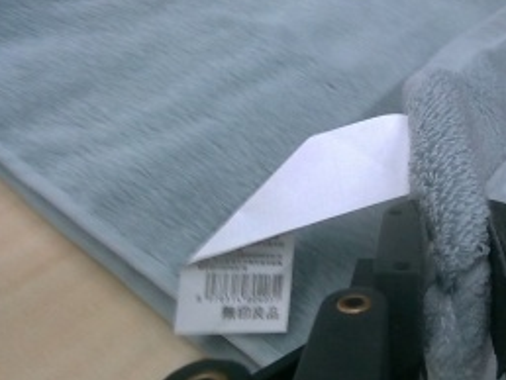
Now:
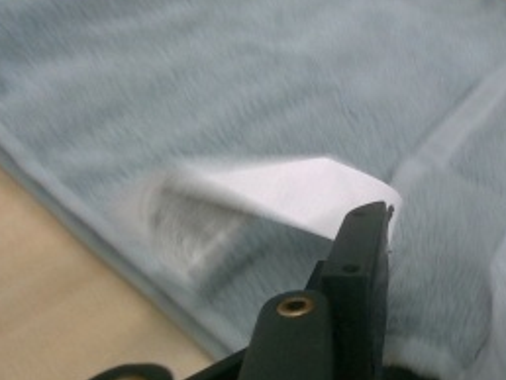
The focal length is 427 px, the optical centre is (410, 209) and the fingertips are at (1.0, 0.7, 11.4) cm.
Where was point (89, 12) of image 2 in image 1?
out of view
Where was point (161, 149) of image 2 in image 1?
[128, 126]
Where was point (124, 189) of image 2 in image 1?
[89, 167]
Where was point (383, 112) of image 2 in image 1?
[362, 81]
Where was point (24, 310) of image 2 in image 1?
out of view
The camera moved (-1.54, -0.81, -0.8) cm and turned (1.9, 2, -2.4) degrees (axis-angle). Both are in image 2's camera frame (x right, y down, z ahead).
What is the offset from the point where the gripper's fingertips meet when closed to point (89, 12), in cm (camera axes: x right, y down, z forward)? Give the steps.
Same point in image 1: out of view, so can't triangulate
Depth ≈ 20.9 cm
Right of the camera ≈ -15.9 cm
Down from the camera ≈ -9.8 cm
Offset = (right, down, depth) − fingertips = (-15.9, -9.8, 20.9) − (1.0, 0.7, 11.4) = (-16.9, -10.5, 9.5) cm
Would the fingertips close on that exact spot? no
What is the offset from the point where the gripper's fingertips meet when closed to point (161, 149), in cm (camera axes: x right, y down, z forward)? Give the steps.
Same point in image 1: (128, 126)
Lens distortion: small
With the camera's turn undone = (128, 126) rotated by (-1.9, -2, 2.4) degrees = (112, 127)
Parallax in x = 112 − 161 = -49 px
Pixels from centre = 112 − 410 = -298 px
Depth = (focal length × move right − pixels from centre × move ahead) ÷ parallax = (427 × (-1.54) − (-298) × (-0.8)) ÷ (-49) = (-657.58 − 238.4) ÷ (-49) = -895.98 ÷ (-49) = 18.3 cm
Right of the camera = (x − centre x) × depth ÷ focal length = (161 − 410) × 18.3 ÷ 427 = -10.7 cm
Down from the camera = (y − centre y) × depth ÷ focal length = (149 − 209) × 18.3 ÷ 427 = -2.6 cm
Offset = (right, down, depth) − fingertips = (-10.7, -2.6, 18.3) − (1.0, 0.7, 11.4) = (-11.7, -3.3, 6.9) cm
Would the fingertips close on that exact spot? no
